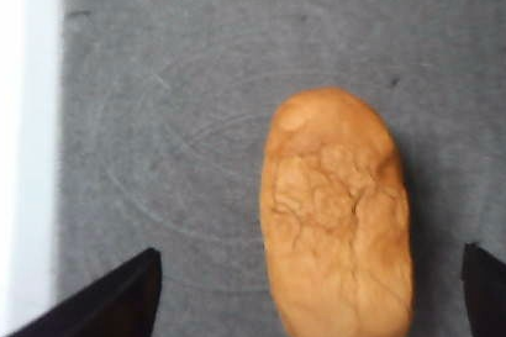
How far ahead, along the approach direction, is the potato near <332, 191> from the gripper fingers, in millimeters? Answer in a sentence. Counting only the direction the gripper points, the potato near <332, 191> is ahead of the jaw tips by 58 millimeters.
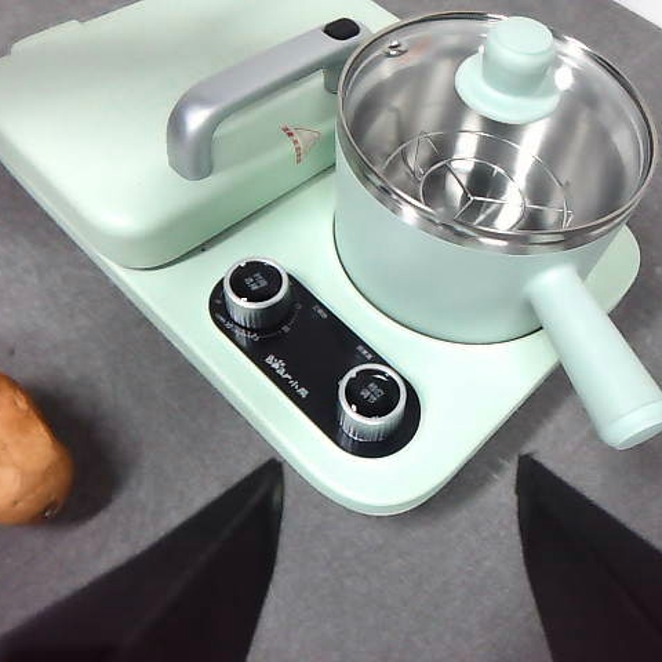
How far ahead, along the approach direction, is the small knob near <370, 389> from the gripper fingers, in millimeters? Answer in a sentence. Counting only the direction the gripper points, the small knob near <370, 389> is ahead of the jaw tips by 164 millimeters.
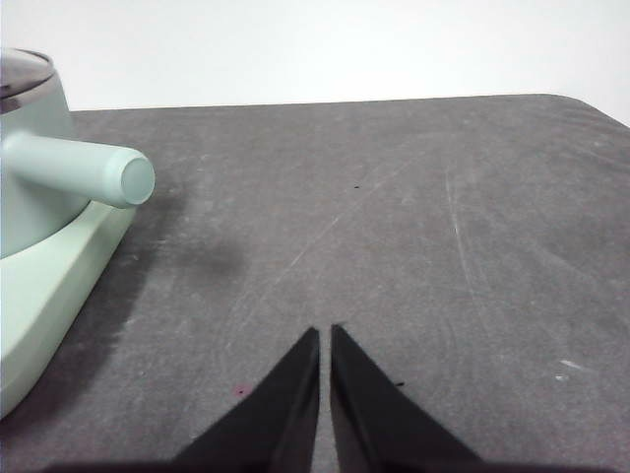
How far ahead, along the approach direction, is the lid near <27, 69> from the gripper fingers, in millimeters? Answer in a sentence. Counting only the direction the gripper points, the lid near <27, 69> is ahead of the jaw tips by 187 millimeters.
